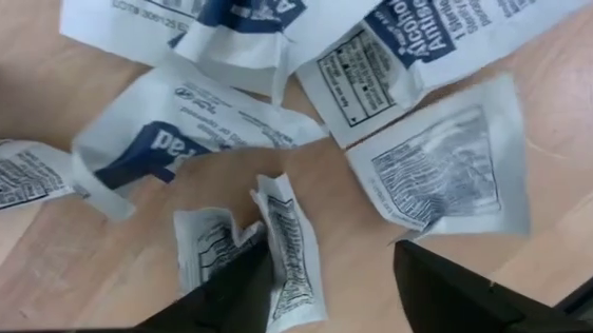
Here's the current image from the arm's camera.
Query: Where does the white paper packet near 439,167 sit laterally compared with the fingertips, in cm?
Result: Should be 3.0 cm right.
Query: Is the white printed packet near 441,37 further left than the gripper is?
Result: Nope.
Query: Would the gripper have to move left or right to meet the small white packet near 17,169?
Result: Left, as far as I can tell.
